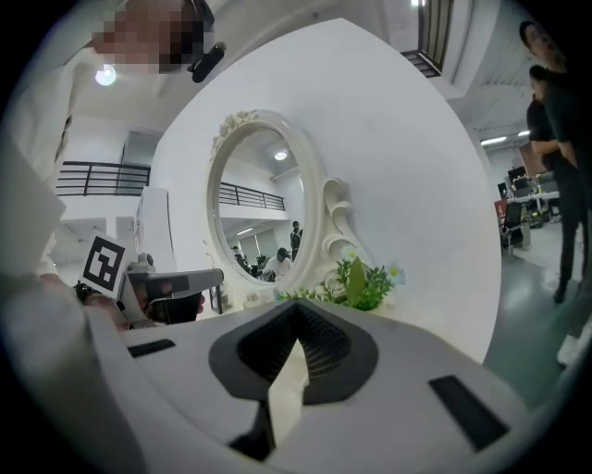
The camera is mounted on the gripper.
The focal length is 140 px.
I'd like to know the distance between the surface at (402, 119) and the surface at (363, 168).
[1] 0.82 meters [2] 0.18 meters [3] 1.77 meters [4] 0.38 meters
2
How far does the camera sit from the surface at (241, 152)?
[1] 0.51 meters [2] 0.29 meters
1
Is it more than 0.1 meters from the camera to the surface at (363, 168)?
[1] Yes [2] No
1
Tell me how far into the scene the surface at (402, 119) sits, measured from the camera.
[1] 0.07 meters [2] 0.04 meters [3] 0.13 meters [4] 0.24 meters
4
camera-to-surface at (301, 167) minus camera-to-surface at (412, 245)?
[1] 0.07 meters [2] 0.14 meters
1
What's the depth of the surface at (313, 250) in this frame?
[1] 0.33 meters [2] 0.68 meters
1
How much distance separates the camera from the surface at (416, 222)?
[1] 0.10 meters [2] 0.07 meters [3] 0.16 meters [4] 0.26 meters
4
